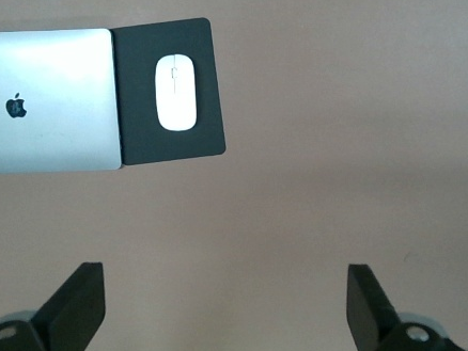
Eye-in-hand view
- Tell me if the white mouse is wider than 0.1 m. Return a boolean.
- False
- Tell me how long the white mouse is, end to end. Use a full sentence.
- Lengthwise, the white mouse comes in at around 0.113 m.
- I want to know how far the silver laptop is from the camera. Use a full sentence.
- The camera sees the silver laptop at a depth of 0.612 m.
